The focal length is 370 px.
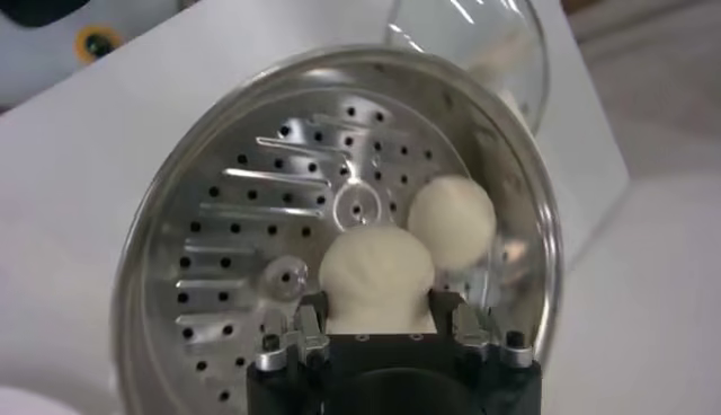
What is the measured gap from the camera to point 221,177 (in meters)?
0.246

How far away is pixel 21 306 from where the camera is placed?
31.7 centimetres

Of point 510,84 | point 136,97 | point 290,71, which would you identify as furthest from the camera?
point 510,84

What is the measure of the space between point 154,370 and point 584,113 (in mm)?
690

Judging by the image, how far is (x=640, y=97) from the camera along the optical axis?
2.966 ft

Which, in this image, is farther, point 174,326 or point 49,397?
point 49,397

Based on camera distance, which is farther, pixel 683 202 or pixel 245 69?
pixel 683 202

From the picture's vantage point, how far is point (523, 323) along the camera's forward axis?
1.042 ft

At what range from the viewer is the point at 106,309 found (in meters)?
0.345

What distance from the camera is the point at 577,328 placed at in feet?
1.777

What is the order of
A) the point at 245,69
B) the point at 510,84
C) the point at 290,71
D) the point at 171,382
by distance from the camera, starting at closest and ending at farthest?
the point at 290,71 → the point at 171,382 → the point at 245,69 → the point at 510,84

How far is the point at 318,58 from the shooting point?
0.196 metres

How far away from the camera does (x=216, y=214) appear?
0.806ft

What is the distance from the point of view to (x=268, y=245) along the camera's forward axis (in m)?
0.262

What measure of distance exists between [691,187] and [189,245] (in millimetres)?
772

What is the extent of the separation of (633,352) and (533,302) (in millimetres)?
285

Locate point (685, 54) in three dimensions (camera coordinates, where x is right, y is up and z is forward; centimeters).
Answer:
(82.9, 41.0, 94.7)

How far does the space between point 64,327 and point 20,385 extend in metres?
0.053

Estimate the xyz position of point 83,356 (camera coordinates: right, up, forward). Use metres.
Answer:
(-0.257, -0.131, 0.338)

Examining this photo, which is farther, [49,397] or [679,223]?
[679,223]

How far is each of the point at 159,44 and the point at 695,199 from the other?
79.1cm

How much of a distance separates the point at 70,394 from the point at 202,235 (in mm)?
237

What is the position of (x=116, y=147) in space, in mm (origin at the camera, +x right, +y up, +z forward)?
(-228, 62, 340)
